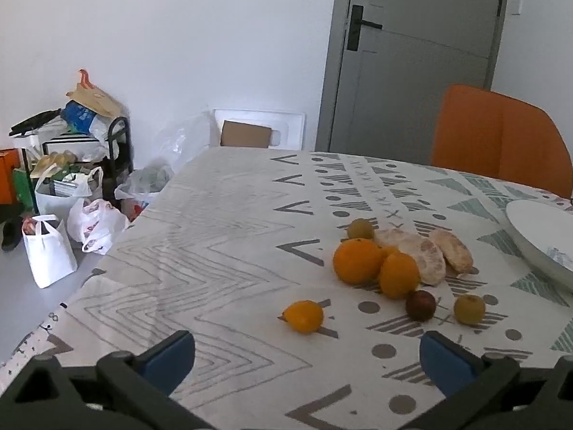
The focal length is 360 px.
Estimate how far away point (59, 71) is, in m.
1.424
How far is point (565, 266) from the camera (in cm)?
37.1
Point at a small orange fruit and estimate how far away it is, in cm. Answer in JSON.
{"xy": [302, 315], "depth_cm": 24.8}
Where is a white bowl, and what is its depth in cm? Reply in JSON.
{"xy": [561, 244], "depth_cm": 41.1}
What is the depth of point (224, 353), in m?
0.224
